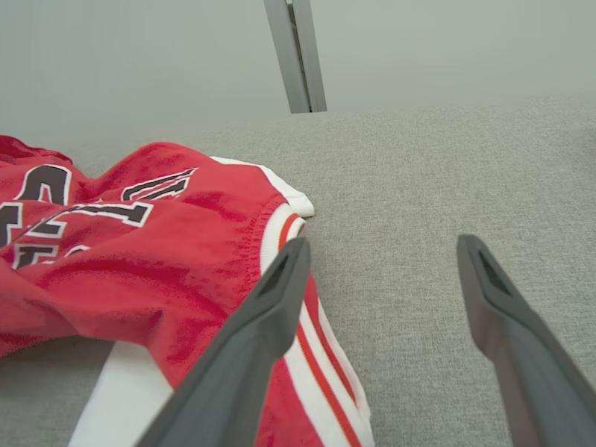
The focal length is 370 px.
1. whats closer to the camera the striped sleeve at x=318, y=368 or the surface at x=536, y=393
The surface at x=536, y=393 is closer.
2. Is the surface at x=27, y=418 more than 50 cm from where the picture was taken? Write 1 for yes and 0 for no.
0
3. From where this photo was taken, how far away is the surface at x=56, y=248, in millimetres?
211 mm or so.
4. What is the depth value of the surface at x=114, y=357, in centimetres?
21.0 cm, roughly.
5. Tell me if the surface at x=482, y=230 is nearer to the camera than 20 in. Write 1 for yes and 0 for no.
1
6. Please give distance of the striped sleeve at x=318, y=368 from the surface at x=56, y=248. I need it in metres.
Straight line: 0.152 m.
